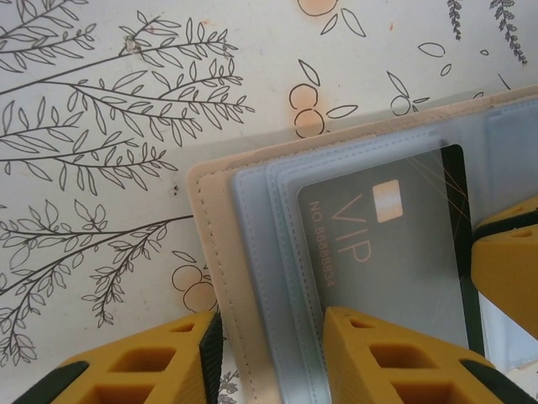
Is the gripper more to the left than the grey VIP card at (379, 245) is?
Yes.
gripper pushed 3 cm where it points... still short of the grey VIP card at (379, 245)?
No.
